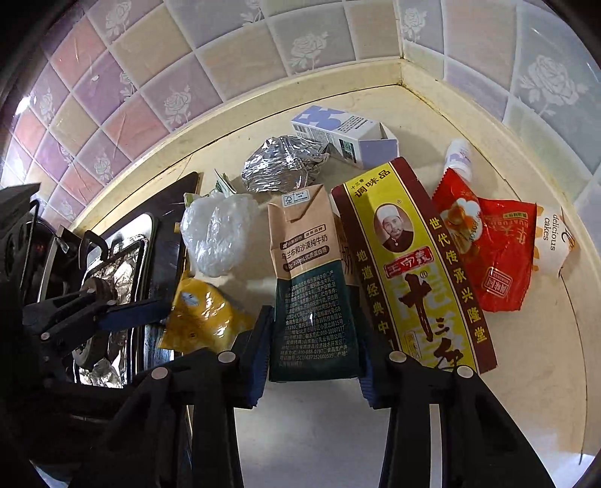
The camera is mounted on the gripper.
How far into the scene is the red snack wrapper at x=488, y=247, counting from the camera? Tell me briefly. Approximately 4.4 inches.
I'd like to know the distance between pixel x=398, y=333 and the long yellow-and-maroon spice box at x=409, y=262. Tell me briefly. Around 1.5 inches, point to point.
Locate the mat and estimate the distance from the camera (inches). I can't find the mat in this picture.
